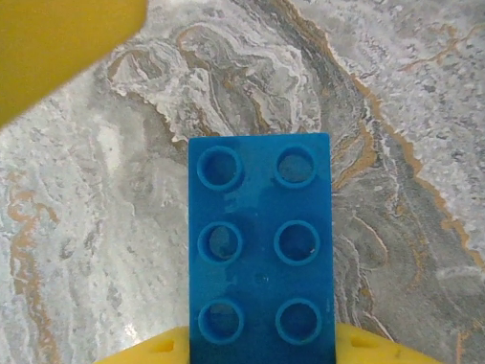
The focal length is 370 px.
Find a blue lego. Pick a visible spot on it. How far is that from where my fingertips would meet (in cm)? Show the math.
Where the fingertips would meet: at (260, 347), depth ≈ 9.3 cm
Blue lego: at (262, 358), depth ≈ 7.7 cm
Forward = object depth - fingertip depth = 7.7 - 9.3 = -1.6 cm
Right of the fingertips ≈ 0.0 cm
Down from the fingertips ≈ -0.4 cm
Straight-line distance = √(forward² + right² + down²) = √((-1.6)² + 0.0² + (-0.4)²) = 1.6 cm
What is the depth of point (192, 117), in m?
0.126
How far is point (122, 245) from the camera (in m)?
0.125
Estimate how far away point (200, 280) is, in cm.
7.9
